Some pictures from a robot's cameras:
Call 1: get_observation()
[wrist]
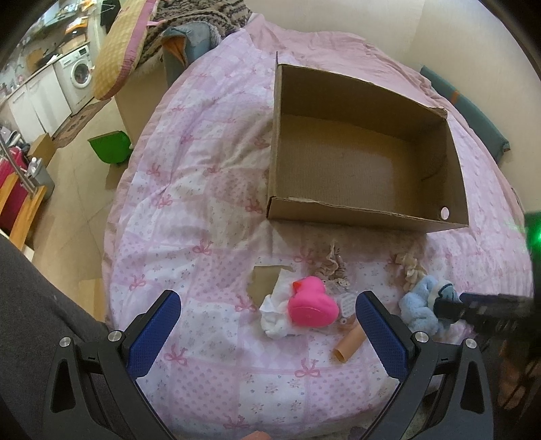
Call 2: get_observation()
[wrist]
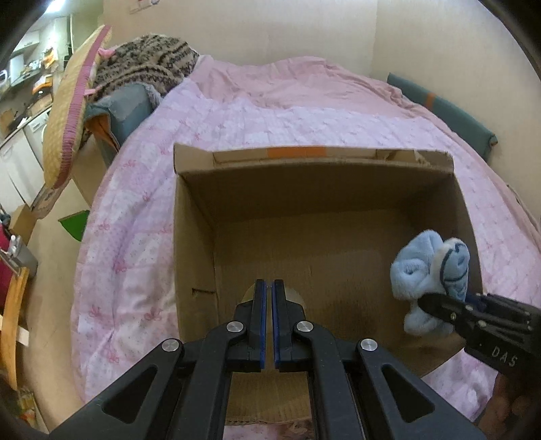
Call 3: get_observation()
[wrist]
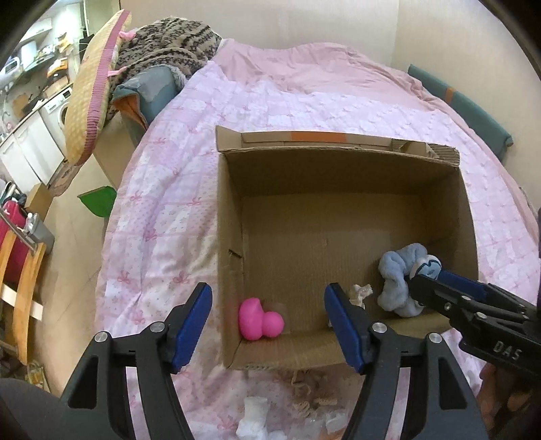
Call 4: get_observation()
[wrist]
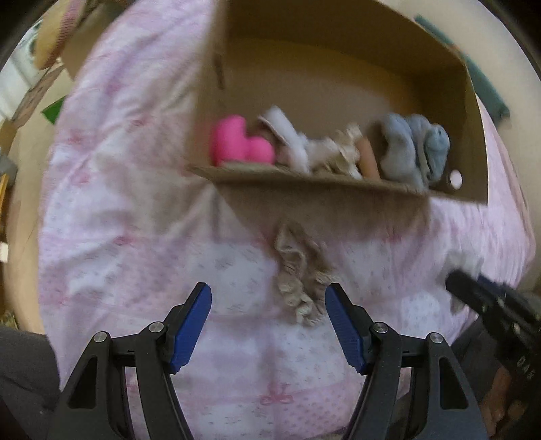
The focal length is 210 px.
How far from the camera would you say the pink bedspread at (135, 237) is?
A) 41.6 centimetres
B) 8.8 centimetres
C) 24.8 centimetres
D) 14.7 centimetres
D
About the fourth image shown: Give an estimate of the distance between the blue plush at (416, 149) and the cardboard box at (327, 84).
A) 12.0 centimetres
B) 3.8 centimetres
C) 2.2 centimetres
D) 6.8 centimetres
A
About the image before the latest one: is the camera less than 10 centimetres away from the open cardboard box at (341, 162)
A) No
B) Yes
A
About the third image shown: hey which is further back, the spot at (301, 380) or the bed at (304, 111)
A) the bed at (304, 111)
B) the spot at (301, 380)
A
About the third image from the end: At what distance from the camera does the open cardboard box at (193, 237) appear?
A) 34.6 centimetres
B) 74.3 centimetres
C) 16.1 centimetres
C
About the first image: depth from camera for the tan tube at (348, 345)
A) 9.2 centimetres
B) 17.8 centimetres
B
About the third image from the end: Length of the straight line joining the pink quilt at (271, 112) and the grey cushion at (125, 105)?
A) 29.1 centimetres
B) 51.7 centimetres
B
